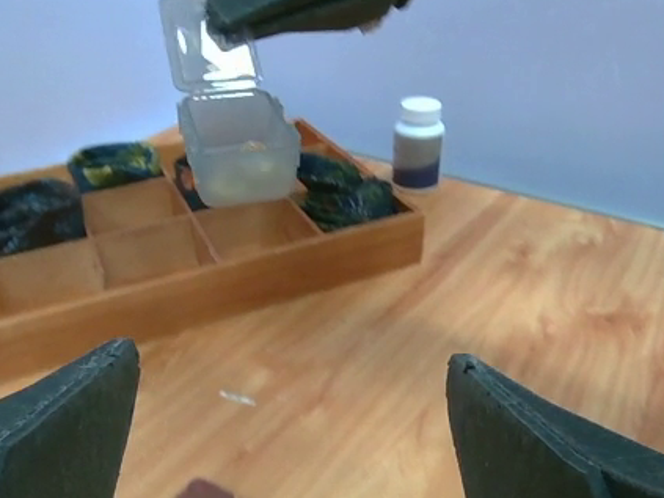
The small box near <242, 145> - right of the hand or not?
nope
